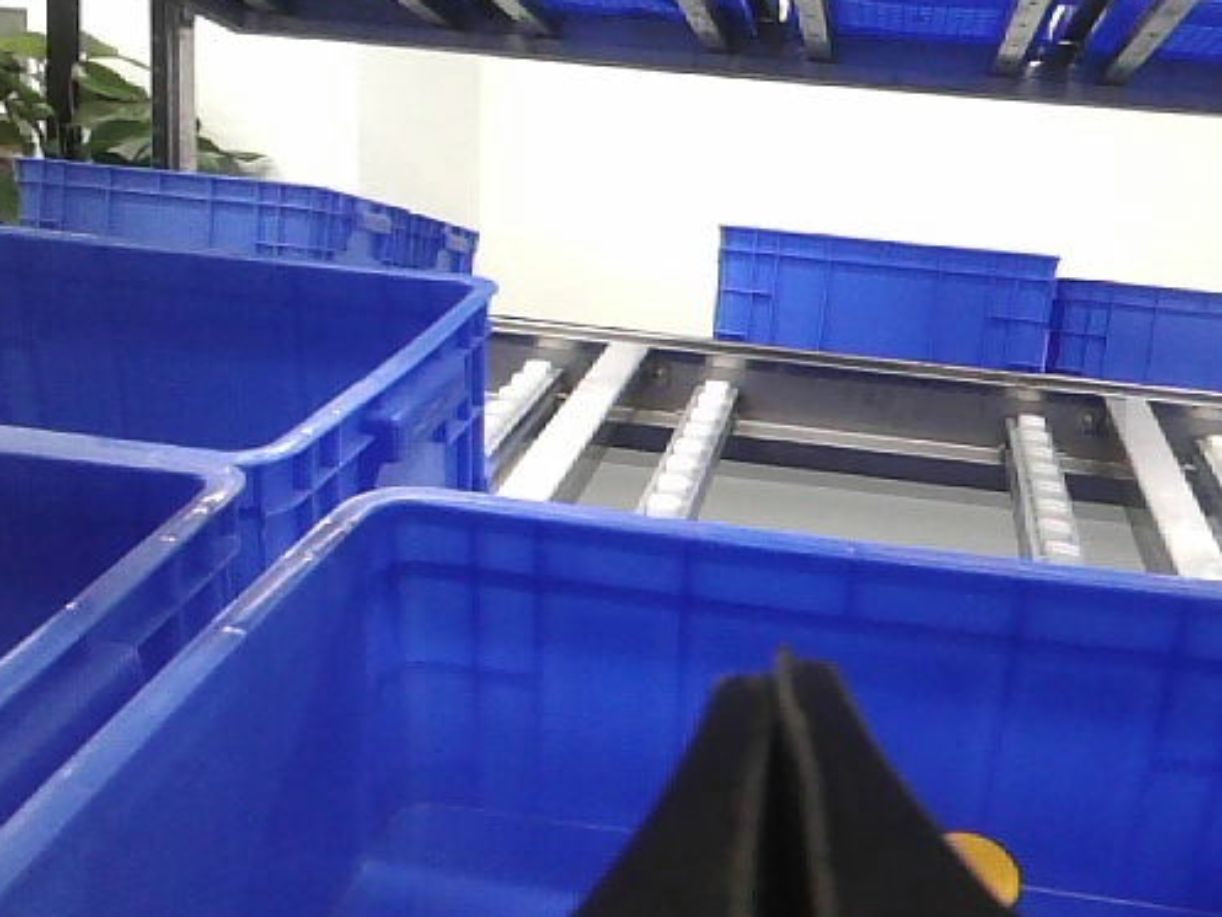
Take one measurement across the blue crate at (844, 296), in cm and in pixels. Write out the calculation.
Physical size ≈ 39.8 cm
Edge pixels: (720, 281), (1047, 314)
Size in the image = √((1047 − 720)² + (314 − 281)²) = 329 px
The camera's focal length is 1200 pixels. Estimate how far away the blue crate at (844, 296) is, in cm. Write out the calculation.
Distance = focal length × physical size ÷ size in the image = 1200 × 39.8 ÷ 329 = 145.2 cm
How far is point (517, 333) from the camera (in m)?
1.16
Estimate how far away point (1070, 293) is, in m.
1.69
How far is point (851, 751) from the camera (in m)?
0.10
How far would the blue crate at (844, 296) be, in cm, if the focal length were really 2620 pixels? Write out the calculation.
Distance = focal length × physical size ÷ size in the image = 2620 × 39.8 ÷ 329 = 316.9 cm
